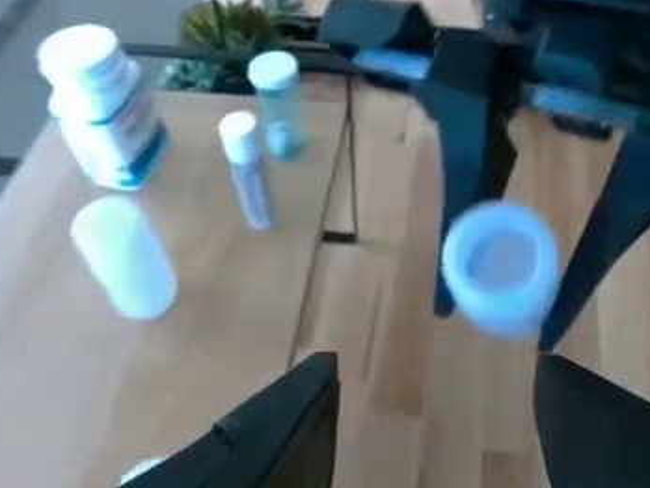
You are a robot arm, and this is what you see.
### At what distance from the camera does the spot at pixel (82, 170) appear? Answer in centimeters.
39.6

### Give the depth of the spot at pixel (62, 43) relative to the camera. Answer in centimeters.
33.5

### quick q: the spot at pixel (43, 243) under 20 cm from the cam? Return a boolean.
False

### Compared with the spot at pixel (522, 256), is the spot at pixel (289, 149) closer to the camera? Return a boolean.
False

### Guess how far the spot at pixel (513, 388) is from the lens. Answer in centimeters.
43.3

